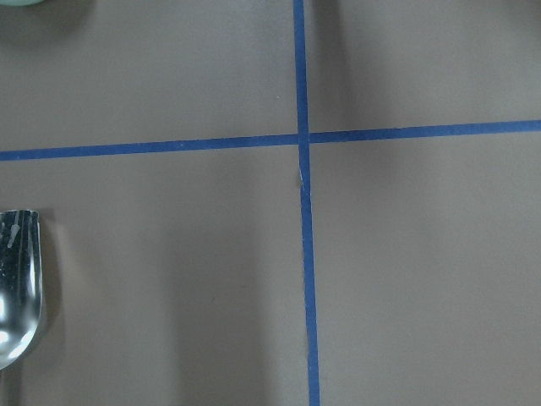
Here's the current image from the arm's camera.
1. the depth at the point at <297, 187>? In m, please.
0.371 m
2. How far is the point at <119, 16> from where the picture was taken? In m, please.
0.391 m
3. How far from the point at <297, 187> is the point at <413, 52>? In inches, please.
6.6 in
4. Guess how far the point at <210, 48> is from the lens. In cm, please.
38.3 cm
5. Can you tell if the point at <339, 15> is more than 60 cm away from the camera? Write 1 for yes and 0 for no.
0
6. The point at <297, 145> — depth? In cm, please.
37.3 cm
